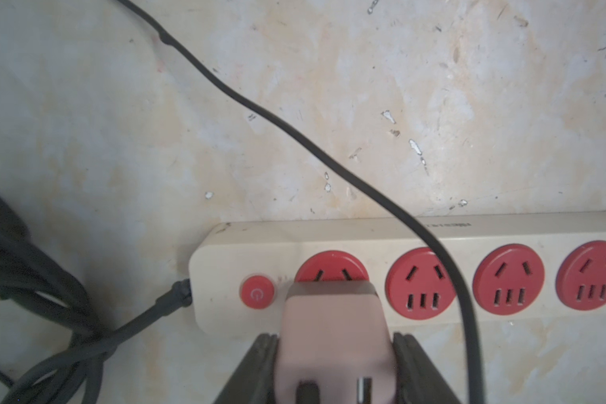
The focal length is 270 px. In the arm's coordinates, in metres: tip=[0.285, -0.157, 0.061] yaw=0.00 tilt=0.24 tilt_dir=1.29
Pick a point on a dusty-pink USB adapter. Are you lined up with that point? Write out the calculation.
Dusty-pink USB adapter: pixel (329, 317)
Where the gripper would land: (326, 339)
Gap right in the image ≈ 0.001 m
Gap up in the image ≈ 0.012 m
Image right, in the arm's axes = (cos(yaw), sin(yaw)) = (cos(0.00), sin(0.00)) = (1.000, 0.000)
Image up, in the arm's axes = (-sin(yaw), cos(yaw)) = (0.000, 1.000)
Move = gap right · image right + gap up · image up = 0.001 · (1.000, 0.000) + 0.012 · (0.000, 1.000) = (0.001, 0.012) m
Target = tip + move = (0.285, -0.157) + (0.001, 0.012) = (0.286, -0.145) m
Length of the move = √(0.001² + 0.012²) = 0.012 m
Lined up (within 0.02 m)? 0.012 < 0.02, so yes
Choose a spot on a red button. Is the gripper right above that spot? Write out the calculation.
Red button: pixel (257, 292)
Where the gripper would land: (326, 339)
Gap right in the image ≈ -0.029 m
Gap up in the image ≈ 0.003 m
Image right, in the arm's axes = (cos(yaw), sin(yaw)) = (cos(0.00), sin(0.00)) = (1.000, 0.000)
Image up, in the arm's axes = (-sin(yaw), cos(yaw)) = (0.000, 1.000)
Move = gap right · image right + gap up · image up = -0.029 · (1.000, 0.000) + 0.003 · (0.000, 1.000) = (-0.029, 0.003) m
Target = tip + move = (0.285, -0.157) + (-0.029, 0.003) = (0.256, -0.154) m
Length of the move = √((-0.029)² + 0.003²) = 0.029 m
Lined up (within 0.02 m)? 0.029 ≥ 0.02, so no
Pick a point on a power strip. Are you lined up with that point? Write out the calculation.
Power strip: pixel (473, 232)
Where the gripper would land: (326, 339)
Gap right in the image ≈ 0.073 m
Gap up in the image ≈ 0.022 m
Image right, in the arm's axes = (cos(yaw), sin(yaw)) = (cos(0.00), sin(0.00)) = (1.000, 0.000)
Image up, in the arm's axes = (-sin(yaw), cos(yaw)) = (0.000, 1.000)
Move = gap right · image right + gap up · image up = 0.073 · (1.000, 0.000) + 0.022 · (0.000, 1.000) = (0.073, 0.022) m
Target = tip + move = (0.285, -0.157) + (0.073, 0.022) = (0.358, -0.135) m
Length of the move = √(0.073² + 0.022²) = 0.076 m
Lined up (within 0.02 m)? 0.076 ≥ 0.02, so no
